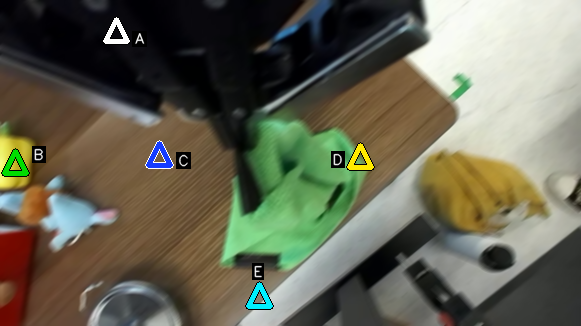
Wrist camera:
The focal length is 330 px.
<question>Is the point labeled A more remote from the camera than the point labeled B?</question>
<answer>no</answer>
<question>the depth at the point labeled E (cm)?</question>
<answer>34.5 cm</answer>
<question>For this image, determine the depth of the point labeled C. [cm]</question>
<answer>37.1 cm</answer>
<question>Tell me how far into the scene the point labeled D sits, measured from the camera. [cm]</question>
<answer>34.7 cm</answer>
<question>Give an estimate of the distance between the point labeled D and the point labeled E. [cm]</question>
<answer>17.8 cm</answer>
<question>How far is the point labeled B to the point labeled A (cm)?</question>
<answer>37.7 cm</answer>
